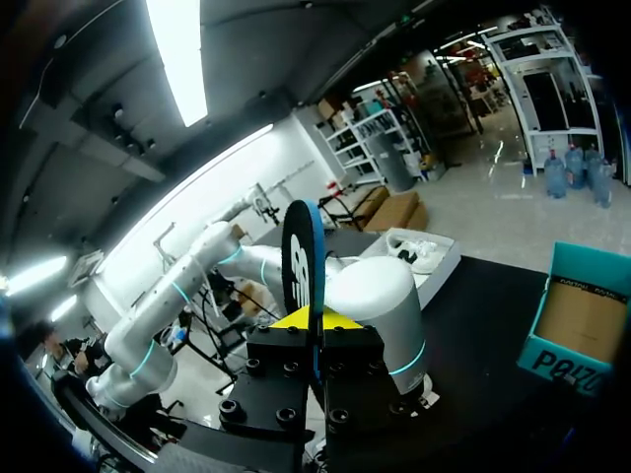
What's the camera's distance to point (462,204)? I need it in centimeters. Number only.
=> 214
For this photo, is point (147,149) or point (282,125) closer to the camera?
=> point (147,149)
Would point (491,200) be more than 400 centimetres from the camera in this shot? Answer yes or no.
=> no
In the actual world, point (282,125) is how far from point (491,200)? I need it in centimeters. Number only.
=> 477
